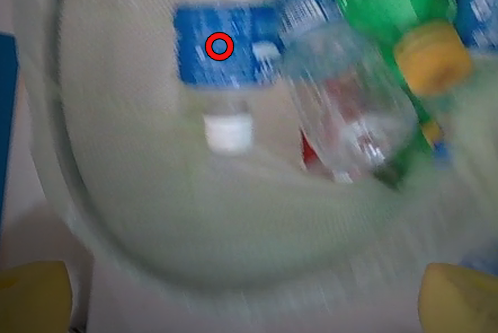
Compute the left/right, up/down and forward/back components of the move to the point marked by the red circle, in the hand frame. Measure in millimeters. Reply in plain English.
14 mm to the left, 2 mm up and 167 mm forward, gripper frame.

